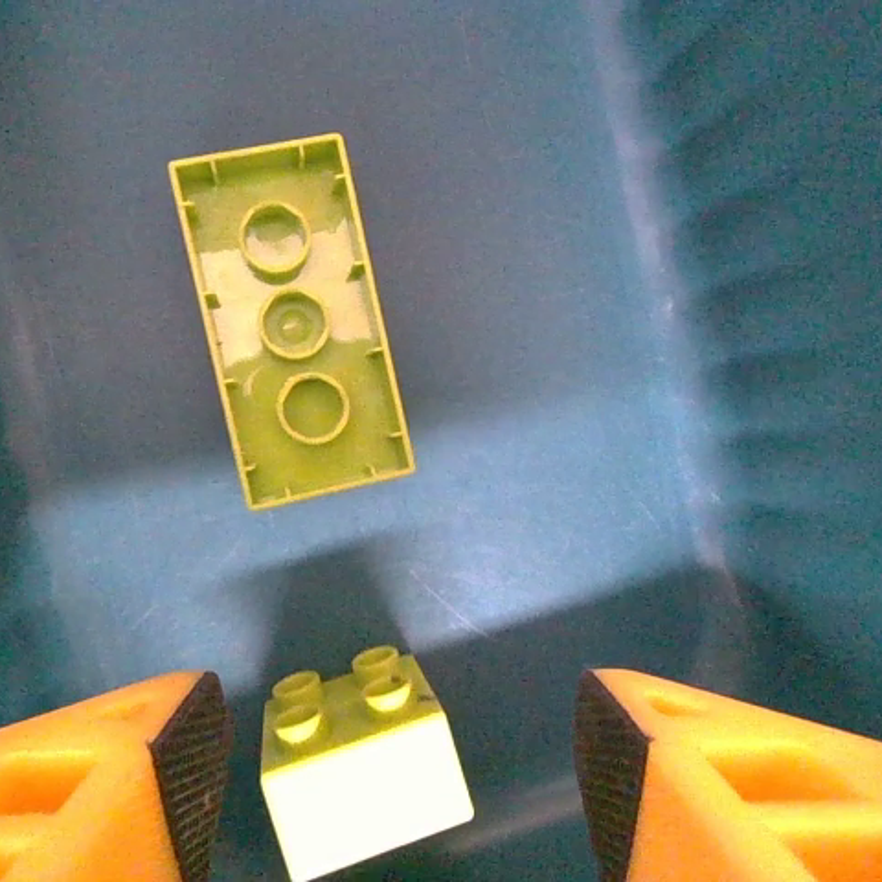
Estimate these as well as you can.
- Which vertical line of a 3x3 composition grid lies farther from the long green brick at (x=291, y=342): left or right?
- right
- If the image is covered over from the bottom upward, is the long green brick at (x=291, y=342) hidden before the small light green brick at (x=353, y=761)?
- no
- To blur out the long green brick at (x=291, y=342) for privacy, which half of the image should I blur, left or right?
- left
